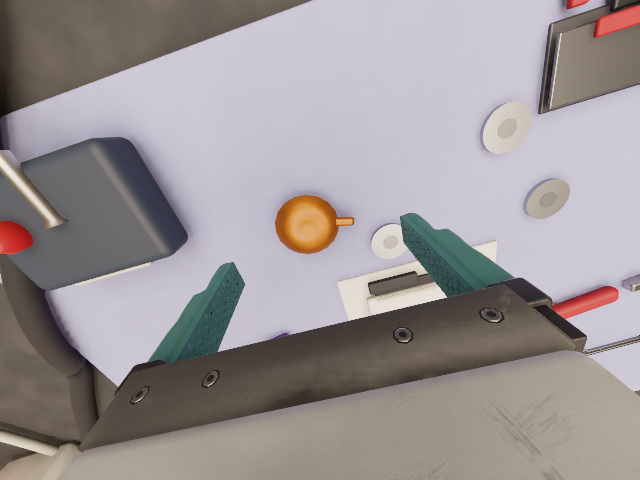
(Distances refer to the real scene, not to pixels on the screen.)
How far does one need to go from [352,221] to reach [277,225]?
64 millimetres

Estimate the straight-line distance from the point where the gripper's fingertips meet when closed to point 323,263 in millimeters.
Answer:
76

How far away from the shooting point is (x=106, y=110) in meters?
0.163

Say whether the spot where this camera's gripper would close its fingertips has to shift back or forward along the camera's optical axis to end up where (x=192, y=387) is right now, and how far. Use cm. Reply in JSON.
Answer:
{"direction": "back", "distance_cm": 9.3}

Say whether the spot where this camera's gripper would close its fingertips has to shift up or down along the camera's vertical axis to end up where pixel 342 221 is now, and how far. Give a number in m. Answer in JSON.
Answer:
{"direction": "up", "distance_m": 0.024}

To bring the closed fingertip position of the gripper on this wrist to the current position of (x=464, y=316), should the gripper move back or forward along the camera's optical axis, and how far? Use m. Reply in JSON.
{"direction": "back", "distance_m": 0.097}

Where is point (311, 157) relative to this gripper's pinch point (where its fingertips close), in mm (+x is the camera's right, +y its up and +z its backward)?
(-5, 73, -30)

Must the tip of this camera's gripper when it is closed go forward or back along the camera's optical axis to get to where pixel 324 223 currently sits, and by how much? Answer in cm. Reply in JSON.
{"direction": "forward", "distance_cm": 3.9}

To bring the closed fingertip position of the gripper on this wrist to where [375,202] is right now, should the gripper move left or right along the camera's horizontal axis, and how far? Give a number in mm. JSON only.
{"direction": "right", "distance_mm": 50}

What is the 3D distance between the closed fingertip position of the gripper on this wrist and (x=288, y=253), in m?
0.073

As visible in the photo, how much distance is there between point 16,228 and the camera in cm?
15.7

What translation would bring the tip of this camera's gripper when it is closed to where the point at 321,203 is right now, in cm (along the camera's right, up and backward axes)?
(0.3, 3.8, -3.6)

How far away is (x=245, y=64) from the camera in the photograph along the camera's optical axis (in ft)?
0.508

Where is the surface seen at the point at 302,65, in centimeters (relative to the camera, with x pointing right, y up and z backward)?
(-1.2, 11.9, -15.6)

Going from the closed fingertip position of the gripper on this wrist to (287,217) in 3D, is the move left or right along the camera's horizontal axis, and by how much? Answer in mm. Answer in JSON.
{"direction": "left", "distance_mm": 25}

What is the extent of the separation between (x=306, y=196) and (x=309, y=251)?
0.049 metres

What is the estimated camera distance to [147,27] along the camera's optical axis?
0.491 feet

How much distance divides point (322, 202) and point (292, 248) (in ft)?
0.160

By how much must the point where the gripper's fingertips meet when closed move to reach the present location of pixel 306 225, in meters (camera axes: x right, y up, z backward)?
(-0.010, 0.020, -0.040)

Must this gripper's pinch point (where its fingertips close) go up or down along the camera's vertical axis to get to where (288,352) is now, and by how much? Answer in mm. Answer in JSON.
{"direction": "down", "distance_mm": 22}
